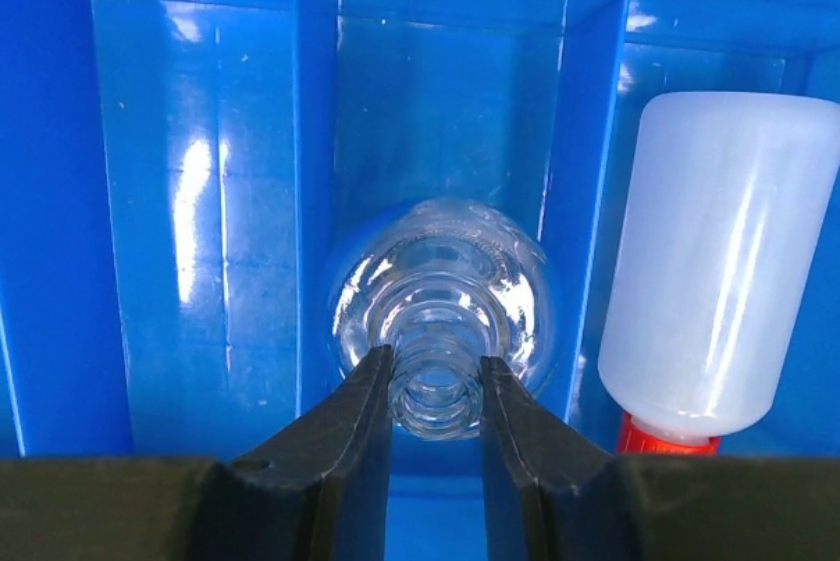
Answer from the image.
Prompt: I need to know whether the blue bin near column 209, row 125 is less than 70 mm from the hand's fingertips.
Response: No.

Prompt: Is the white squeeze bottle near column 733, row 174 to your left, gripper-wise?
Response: No.

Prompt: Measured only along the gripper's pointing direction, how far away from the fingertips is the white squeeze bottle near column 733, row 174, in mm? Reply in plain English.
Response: Roughly 47 mm ahead of the tips.

